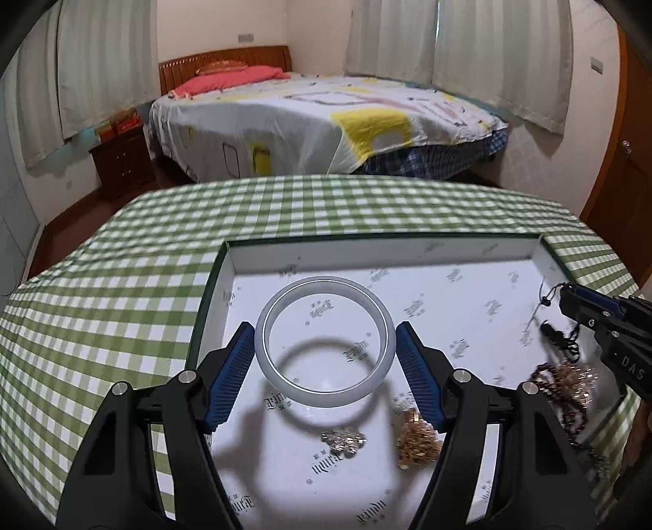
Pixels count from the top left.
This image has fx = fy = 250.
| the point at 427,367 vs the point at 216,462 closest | The point at 427,367 |
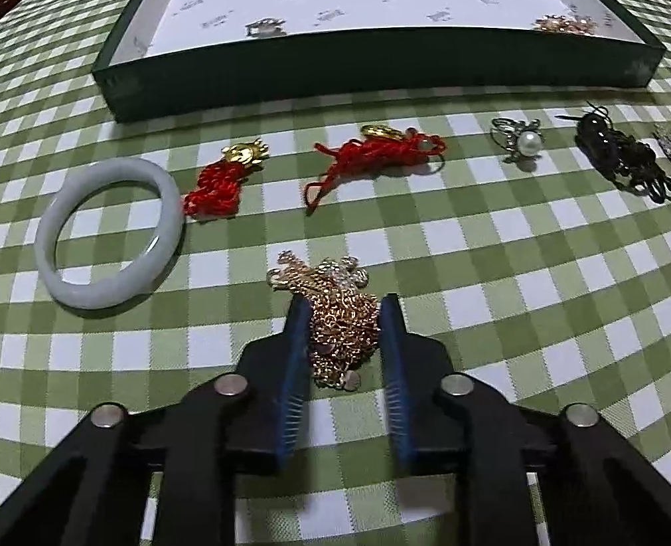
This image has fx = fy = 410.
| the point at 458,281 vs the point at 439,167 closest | The point at 458,281 |
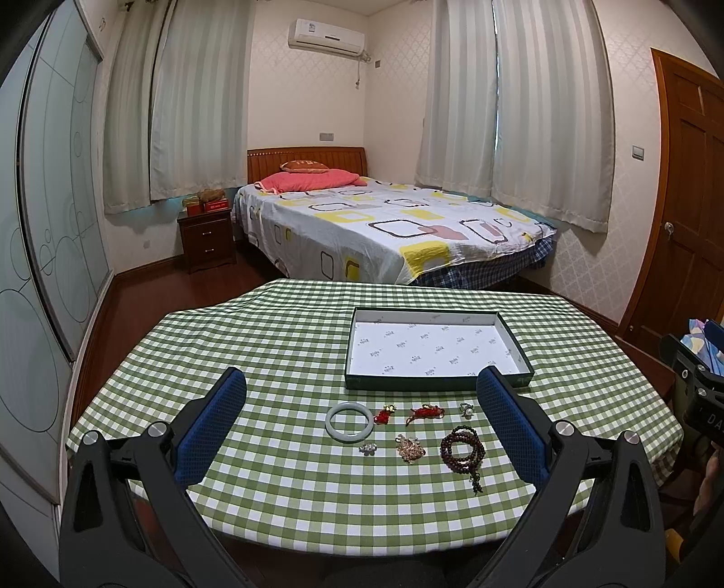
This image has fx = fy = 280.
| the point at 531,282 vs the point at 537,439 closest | The point at 537,439 |
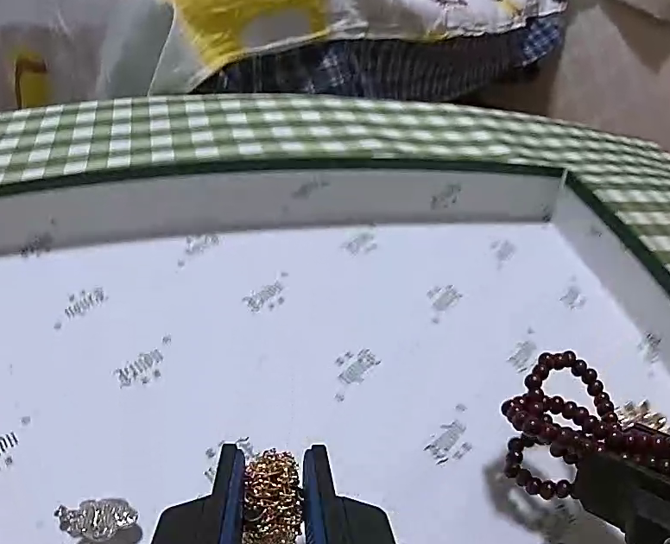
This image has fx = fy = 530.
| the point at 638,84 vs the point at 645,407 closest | The point at 645,407 |
